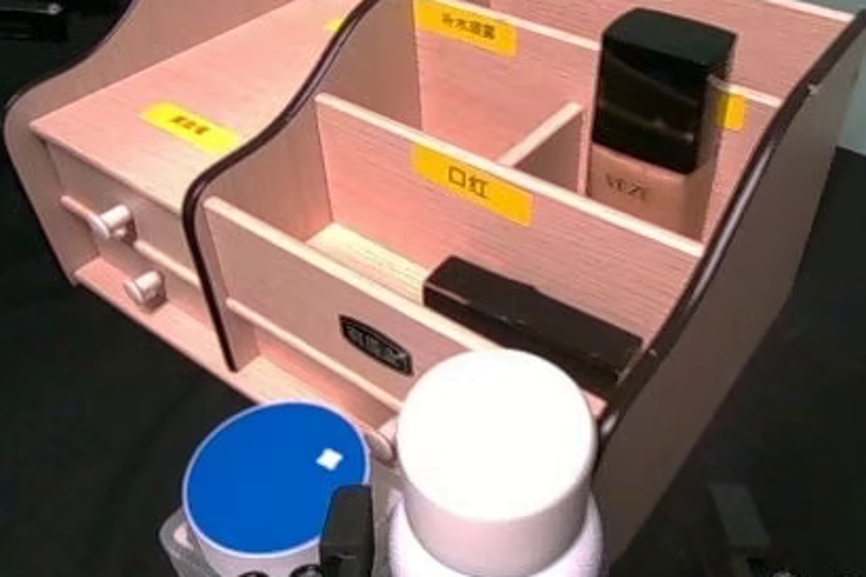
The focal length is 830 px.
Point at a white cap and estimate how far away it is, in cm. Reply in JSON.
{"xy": [496, 430], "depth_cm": 14.5}
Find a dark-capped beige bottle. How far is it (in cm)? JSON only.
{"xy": [664, 66], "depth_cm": 25.0}
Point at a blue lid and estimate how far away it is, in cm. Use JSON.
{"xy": [266, 468], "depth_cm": 24.3}
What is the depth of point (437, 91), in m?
0.35
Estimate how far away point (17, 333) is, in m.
0.36
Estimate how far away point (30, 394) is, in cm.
33.2
